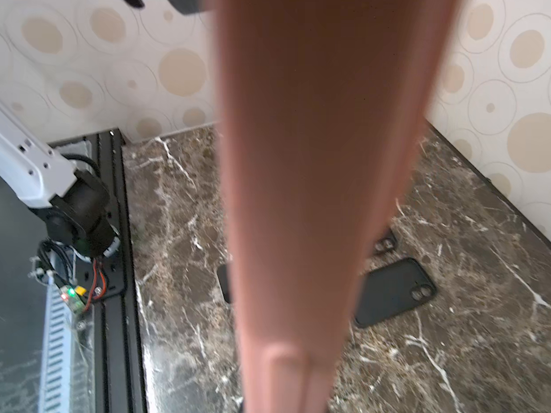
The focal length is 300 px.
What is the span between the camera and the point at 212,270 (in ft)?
1.66

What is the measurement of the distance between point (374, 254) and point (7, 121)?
1.756ft

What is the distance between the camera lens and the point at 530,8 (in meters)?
0.51

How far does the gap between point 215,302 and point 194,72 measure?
0.49 metres

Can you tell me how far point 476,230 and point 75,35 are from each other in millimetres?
822

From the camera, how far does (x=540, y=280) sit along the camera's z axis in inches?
19.19

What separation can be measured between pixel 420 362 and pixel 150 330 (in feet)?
1.31

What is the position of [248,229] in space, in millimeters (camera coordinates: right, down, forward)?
(-3, 3, 39)

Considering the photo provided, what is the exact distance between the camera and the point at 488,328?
0.44m

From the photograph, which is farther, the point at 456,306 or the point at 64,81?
the point at 64,81

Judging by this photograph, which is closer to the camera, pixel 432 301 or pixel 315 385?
pixel 315 385

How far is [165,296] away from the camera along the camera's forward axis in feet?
1.57

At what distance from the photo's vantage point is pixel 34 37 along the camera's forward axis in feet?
1.83

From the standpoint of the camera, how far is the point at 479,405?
38.4 centimetres

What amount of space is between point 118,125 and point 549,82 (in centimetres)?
87.0

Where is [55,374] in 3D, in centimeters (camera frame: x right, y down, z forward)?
(-29.9, 21.6, 41.0)

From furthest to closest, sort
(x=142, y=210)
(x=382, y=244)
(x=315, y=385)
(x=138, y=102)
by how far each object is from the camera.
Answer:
(x=138, y=102) → (x=142, y=210) → (x=382, y=244) → (x=315, y=385)

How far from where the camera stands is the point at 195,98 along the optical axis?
743 mm

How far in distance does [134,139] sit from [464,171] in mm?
773

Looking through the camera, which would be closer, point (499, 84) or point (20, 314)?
point (20, 314)

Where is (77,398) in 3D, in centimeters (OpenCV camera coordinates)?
(-26.0, 23.8, 39.4)

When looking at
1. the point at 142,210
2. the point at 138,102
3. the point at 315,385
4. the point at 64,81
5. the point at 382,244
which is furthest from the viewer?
the point at 138,102

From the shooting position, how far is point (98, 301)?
47.2cm
